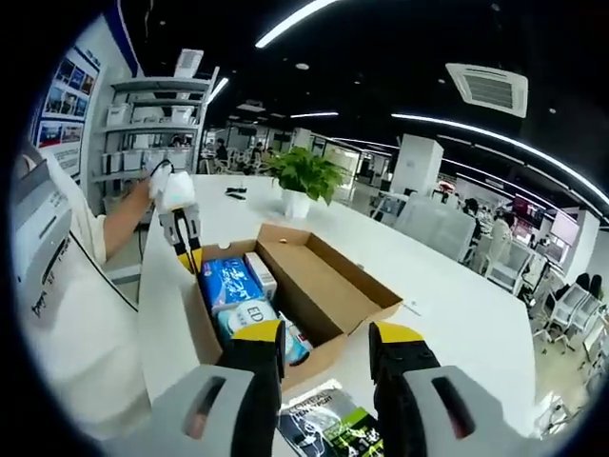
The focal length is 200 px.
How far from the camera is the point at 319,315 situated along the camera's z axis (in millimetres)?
279

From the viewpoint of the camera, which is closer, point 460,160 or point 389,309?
point 389,309

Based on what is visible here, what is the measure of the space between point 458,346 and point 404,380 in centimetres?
45.5

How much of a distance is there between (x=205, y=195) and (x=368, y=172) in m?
5.28

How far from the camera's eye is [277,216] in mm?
895

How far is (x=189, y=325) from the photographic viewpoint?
26.6 cm

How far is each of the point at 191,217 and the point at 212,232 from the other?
0.32 m

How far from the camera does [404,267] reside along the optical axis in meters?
0.69

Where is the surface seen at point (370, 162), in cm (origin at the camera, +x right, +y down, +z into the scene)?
(143.0, -204.6, 550.2)

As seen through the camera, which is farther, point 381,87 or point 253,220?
point 381,87

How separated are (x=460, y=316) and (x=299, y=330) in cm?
47.0

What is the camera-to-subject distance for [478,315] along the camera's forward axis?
45.0cm

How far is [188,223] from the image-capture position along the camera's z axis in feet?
1.01

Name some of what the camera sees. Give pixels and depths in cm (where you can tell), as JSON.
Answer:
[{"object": "glossy printed packet", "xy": [328, 428]}, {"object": "potted plant", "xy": [304, 181], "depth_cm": 83.4}, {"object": "box", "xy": [324, 286], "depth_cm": 36.2}]

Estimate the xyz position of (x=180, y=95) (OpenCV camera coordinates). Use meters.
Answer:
(-2.294, -2.214, 2.044)

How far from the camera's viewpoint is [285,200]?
2.996 feet

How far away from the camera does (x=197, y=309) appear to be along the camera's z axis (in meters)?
0.30

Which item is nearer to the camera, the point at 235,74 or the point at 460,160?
the point at 235,74
